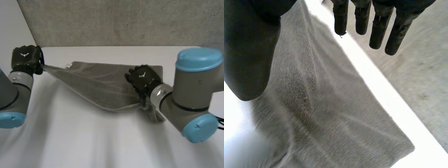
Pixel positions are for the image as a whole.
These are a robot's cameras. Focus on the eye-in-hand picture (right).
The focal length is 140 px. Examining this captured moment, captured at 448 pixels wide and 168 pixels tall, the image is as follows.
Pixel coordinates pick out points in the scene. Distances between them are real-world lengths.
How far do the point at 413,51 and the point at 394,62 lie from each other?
8.7 cm

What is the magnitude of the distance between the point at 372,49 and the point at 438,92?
341 millimetres

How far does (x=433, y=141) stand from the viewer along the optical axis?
1.756 ft

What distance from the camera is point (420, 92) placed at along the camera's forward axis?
1.886 ft

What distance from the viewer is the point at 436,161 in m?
0.453

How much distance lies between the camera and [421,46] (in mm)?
559

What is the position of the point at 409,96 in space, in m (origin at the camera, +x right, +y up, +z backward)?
(0.328, -0.063, -0.604)

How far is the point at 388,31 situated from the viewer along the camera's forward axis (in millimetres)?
632

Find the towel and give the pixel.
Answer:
[322,115]

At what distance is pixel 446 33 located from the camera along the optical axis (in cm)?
50.8

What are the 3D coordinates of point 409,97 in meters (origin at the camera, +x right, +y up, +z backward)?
(0.328, -0.066, -0.604)

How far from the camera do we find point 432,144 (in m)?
0.511

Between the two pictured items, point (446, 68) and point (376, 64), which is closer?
point (446, 68)

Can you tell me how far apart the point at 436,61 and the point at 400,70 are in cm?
13.7

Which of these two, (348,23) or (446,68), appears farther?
(348,23)

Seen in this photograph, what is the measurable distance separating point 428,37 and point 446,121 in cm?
33.7

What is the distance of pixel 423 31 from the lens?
0.552 m

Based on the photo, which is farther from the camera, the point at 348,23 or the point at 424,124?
the point at 348,23
